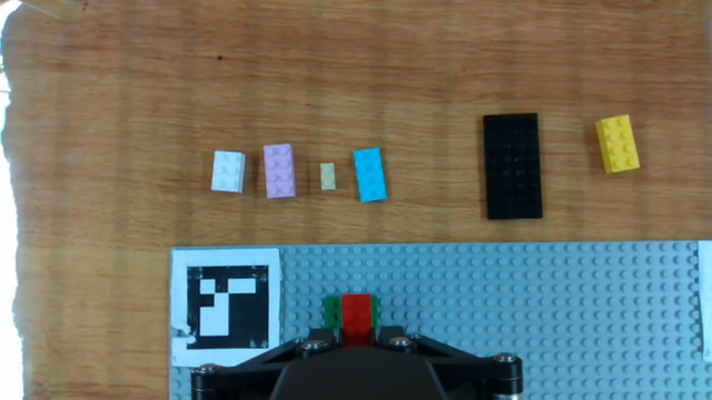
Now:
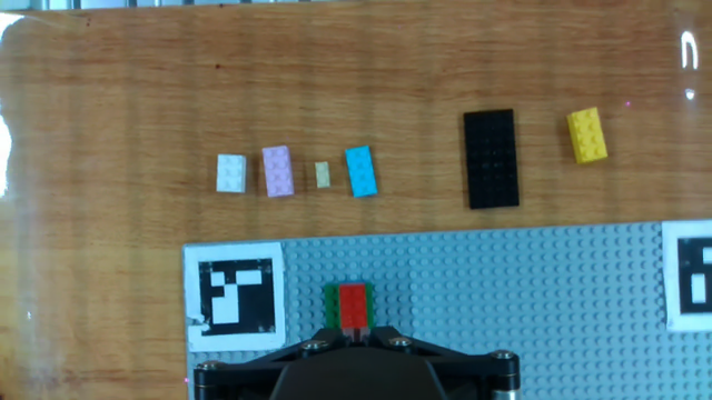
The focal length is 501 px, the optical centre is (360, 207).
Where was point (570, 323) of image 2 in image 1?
[596, 350]
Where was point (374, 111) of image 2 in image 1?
[386, 111]
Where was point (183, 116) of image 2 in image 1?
[179, 108]
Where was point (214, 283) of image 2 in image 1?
[203, 291]
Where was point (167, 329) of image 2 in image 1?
[149, 340]
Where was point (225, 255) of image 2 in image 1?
[217, 260]
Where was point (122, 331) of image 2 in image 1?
[100, 341]
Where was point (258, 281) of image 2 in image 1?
[252, 290]
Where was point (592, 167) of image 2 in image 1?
[622, 179]
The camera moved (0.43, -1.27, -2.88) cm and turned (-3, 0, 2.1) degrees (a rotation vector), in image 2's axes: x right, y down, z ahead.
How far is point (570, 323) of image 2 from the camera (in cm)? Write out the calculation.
Same point in image 1: (596, 350)
Lens distortion: small
Corrected for the turn = (596, 350) rotated by (3, 0, -2.1) degrees = (597, 313)
Parallax in x = 597 - 570 = 27 px
Pixels from centre = 597 - 360 = 237 px
Depth = (focal length × move right - pixels from centre × move ahead) / parallax = (501 × 0.43 - 237 × (-2.88)) / 27 = (215.43 - (-682.56)) / 27 = 897.99 / 27 = 33.3 cm
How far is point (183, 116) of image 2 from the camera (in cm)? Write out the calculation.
Same point in image 1: (179, 108)
Lens distortion: small
Corrected for the turn = (179, 108) rotated by (3, 0, -2.1) degrees = (173, 87)
Parallax in y = 87 - 116 = -29 px
Pixels from centre = 87 - 207 = -120 px
Depth = (focal length × move down - pixels from centre × move ahead) / parallax = (501 × (-1.27) - (-120) × (-2.88)) / (-29) = (-636.27 - 345.6) / (-29) = -981.87 / (-29) = 33.9 cm
